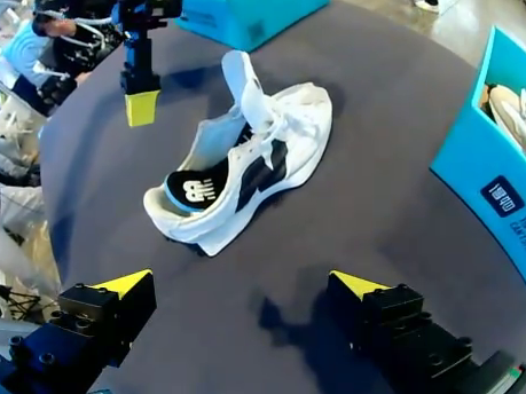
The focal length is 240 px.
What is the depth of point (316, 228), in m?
0.294
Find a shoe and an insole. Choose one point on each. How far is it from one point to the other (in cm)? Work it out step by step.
Shoe: pixel (260, 151), depth ~ 26.0 cm
Insole: pixel (191, 189), depth ~ 27.5 cm
Offset across the image ~ 8.8 cm
Depth offset = 27.5 - 26.0 = 1.5 cm
Distance = sqrt(offset across the image**2 + depth offset**2) = sqrt(8.8**2 + 1.5**2) = 8.9 cm
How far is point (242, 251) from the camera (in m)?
0.312
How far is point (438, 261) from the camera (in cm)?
22.3
